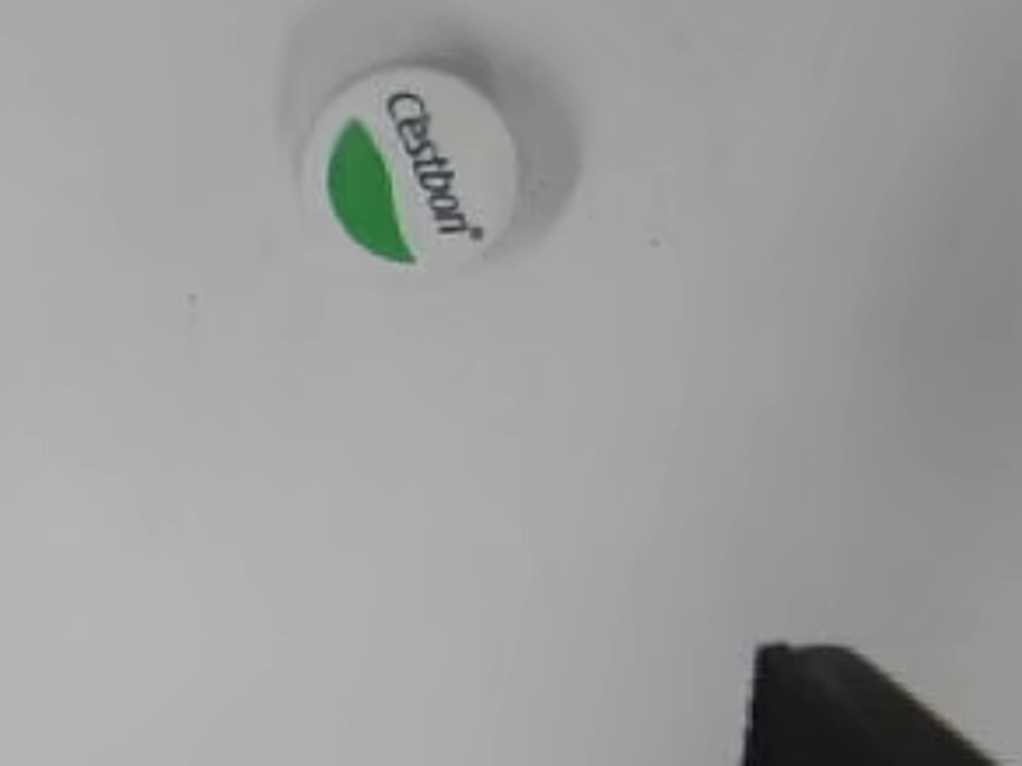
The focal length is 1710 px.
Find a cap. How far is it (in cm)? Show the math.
Location: (414, 169)
Edges: (364, 78), (468, 260)
Size in the image = sqrt((468 - 364)**2 + (260 - 78)**2) = 210 px
Actual size ~ 2.8 cm
Depth = focal length * actual size / size in the image = 1710 * 2.8 / 210 = 22.8 cm
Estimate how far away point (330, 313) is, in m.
0.243
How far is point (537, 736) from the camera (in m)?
0.257
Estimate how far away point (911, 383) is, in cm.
24.2
